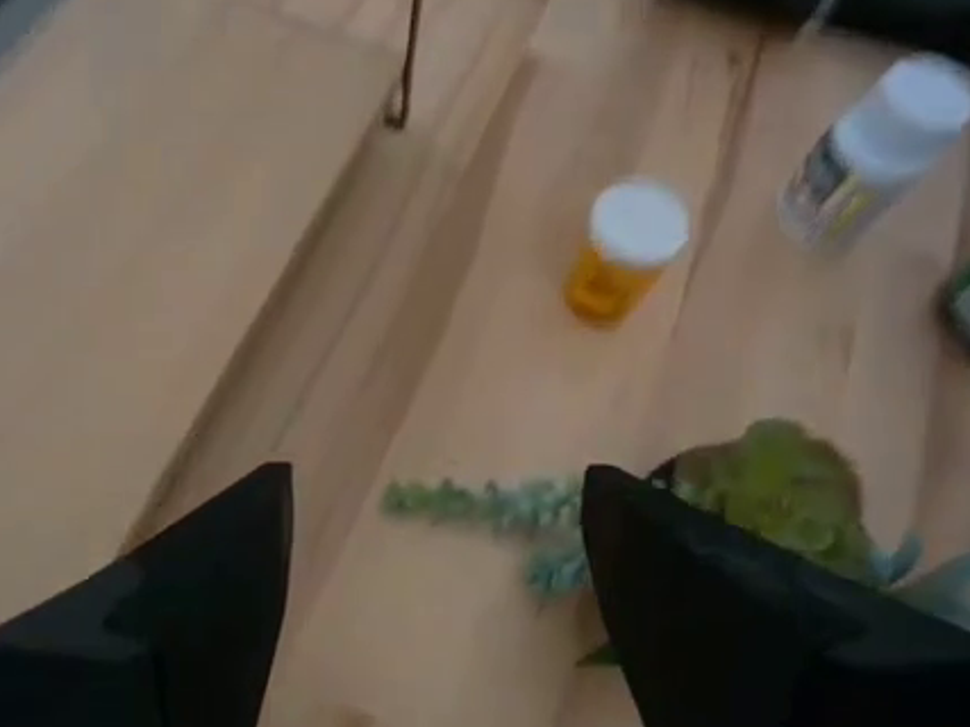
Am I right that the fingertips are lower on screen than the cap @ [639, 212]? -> yes
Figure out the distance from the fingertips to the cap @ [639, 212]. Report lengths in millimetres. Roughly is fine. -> 273
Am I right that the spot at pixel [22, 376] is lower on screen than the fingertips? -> no
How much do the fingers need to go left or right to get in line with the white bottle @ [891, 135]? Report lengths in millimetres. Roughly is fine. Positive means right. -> 232
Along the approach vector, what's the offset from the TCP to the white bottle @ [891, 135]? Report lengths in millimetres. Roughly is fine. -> 272
